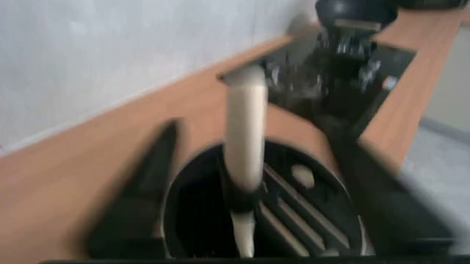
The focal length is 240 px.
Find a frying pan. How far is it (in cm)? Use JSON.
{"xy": [364, 15], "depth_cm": 85.9}
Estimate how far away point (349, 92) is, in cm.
61.6
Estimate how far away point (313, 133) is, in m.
0.50
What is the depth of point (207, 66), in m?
0.68
